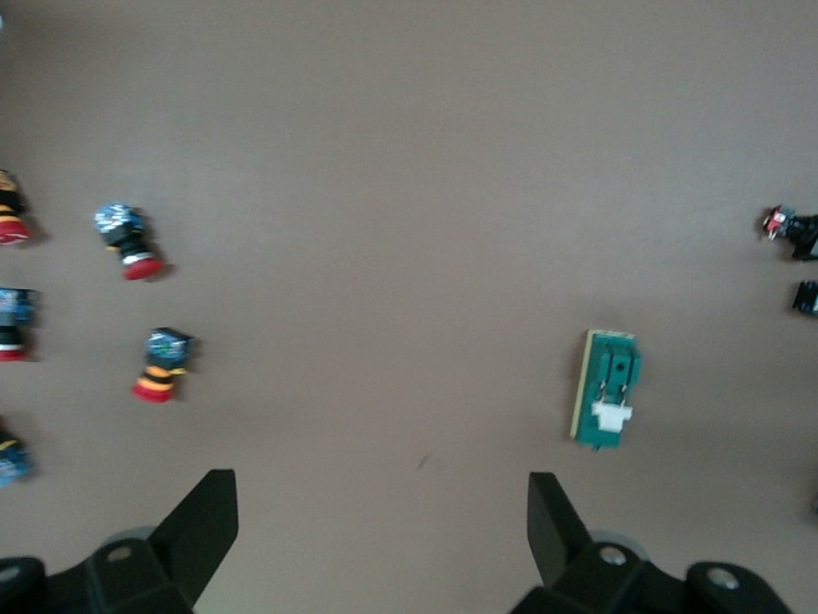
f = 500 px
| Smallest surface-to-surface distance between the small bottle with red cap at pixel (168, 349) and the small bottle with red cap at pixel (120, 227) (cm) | 5 |
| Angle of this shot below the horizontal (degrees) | 86 |
